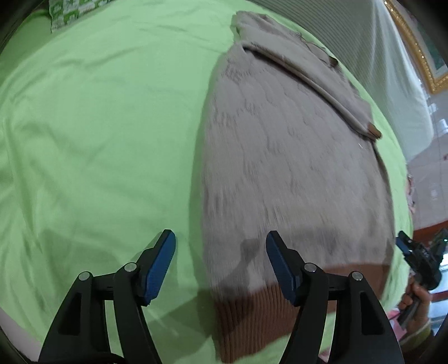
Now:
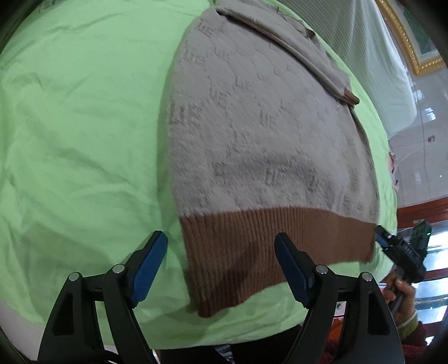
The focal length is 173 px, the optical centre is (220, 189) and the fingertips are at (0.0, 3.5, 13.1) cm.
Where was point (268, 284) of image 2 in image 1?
[282, 333]
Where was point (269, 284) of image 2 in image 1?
[283, 334]
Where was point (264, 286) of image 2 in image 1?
[278, 337]
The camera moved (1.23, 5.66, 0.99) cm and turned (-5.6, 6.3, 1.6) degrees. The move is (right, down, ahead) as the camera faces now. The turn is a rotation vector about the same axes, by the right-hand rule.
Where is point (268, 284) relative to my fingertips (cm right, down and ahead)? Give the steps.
In image 1: (282, 333)
Lens distortion: too large to triangulate
Depth by eye ~ 14.8 cm
Right of the camera ~ 4.7 cm
Down from the camera ~ 9.4 cm
Offset = (right, down, depth) - fingertips = (4.7, 9.4, 14.8) - (0.0, 3.5, 13.1) = (4.7, 5.9, 1.7) cm
Between the fingers? no
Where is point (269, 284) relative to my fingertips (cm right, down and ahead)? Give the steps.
In image 1: (283, 334)
Lens distortion: too large to triangulate
Depth by eye ~ 14.9 cm
Right of the camera ~ 4.9 cm
Down from the camera ~ 9.5 cm
Offset = (right, down, depth) - fingertips = (4.9, 9.5, 14.9) - (0.0, 3.5, 13.1) = (4.9, 6.0, 1.8) cm
Between the fingers? no
